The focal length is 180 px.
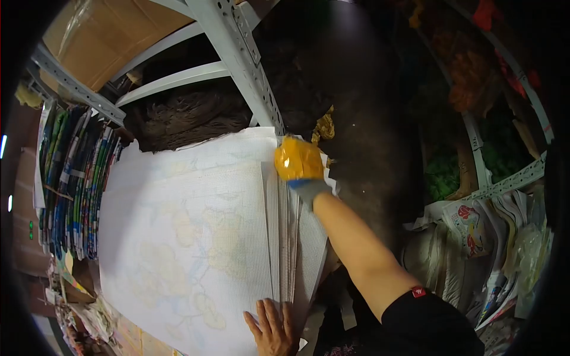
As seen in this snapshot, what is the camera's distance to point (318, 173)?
30.6cm

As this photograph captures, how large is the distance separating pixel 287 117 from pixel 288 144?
106 millimetres

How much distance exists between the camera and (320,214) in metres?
0.287

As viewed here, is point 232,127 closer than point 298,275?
No

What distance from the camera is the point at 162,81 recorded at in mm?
259

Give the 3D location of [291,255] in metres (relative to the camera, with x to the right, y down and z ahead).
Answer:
(0.023, 0.127, 0.314)

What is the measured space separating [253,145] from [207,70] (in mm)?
176

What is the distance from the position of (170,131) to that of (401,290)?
0.519 metres

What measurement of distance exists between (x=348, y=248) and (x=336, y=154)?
40.70 inches

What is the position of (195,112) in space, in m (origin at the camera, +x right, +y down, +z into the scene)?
(-0.167, -0.146, 0.322)

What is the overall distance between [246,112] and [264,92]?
8.5cm

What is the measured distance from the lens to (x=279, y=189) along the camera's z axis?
0.341 m

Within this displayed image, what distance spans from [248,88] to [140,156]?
41.2 centimetres

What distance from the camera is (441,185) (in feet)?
2.234

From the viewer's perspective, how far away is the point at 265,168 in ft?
1.126

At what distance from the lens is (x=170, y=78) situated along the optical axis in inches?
9.98

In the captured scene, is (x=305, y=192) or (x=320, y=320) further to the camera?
(x=320, y=320)

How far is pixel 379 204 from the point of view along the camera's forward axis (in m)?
1.019

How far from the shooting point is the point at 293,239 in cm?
32.3

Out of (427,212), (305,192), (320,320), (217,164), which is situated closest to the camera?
(305,192)

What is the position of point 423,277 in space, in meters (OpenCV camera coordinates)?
(0.690, 0.440, 0.581)

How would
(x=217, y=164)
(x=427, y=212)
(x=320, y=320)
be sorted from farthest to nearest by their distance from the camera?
(x=320, y=320) → (x=427, y=212) → (x=217, y=164)
